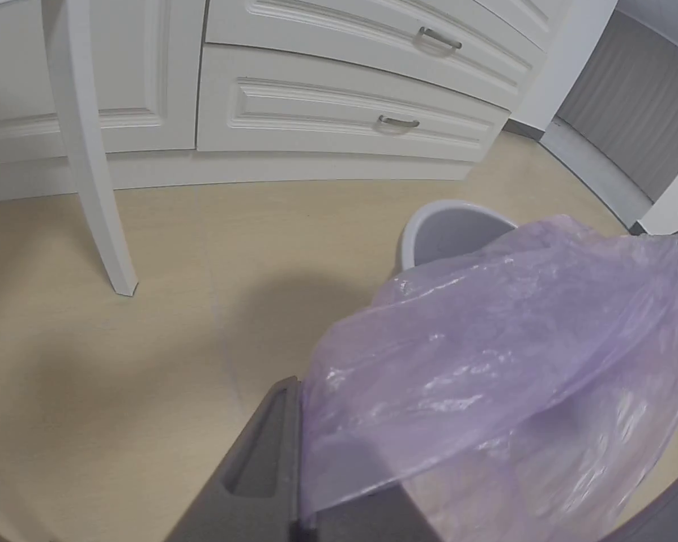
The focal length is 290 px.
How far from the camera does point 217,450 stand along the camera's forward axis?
276 millimetres

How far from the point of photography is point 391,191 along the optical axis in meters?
0.701

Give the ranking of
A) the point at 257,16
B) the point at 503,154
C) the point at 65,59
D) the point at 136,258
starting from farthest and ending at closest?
the point at 503,154
the point at 136,258
the point at 257,16
the point at 65,59

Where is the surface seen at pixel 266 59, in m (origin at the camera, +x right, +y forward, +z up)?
(-0.100, 0.351, 0.308)

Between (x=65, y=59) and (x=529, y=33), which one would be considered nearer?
(x=65, y=59)

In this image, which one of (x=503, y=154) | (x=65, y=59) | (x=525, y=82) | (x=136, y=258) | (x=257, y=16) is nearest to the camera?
(x=65, y=59)

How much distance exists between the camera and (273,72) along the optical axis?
1.227 ft

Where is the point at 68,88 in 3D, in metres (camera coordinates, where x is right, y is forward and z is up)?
(-0.187, 0.126, 0.124)

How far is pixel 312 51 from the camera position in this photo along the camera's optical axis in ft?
1.205

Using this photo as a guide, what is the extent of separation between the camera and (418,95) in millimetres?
525

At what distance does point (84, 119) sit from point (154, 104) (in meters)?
0.233

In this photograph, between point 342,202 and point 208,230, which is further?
point 342,202

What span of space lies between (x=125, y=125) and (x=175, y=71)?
0.117m

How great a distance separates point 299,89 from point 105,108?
30.6 centimetres

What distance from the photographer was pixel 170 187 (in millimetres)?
468

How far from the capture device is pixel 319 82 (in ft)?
1.380

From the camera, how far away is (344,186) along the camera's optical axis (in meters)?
0.644

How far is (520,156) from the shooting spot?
1.425m

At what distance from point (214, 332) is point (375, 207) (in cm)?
43.0

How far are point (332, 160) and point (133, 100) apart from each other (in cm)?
39.8

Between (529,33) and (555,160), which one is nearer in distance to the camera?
(529,33)

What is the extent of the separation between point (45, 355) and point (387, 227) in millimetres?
609

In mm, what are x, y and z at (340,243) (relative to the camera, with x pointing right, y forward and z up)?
(3, 531, 50)
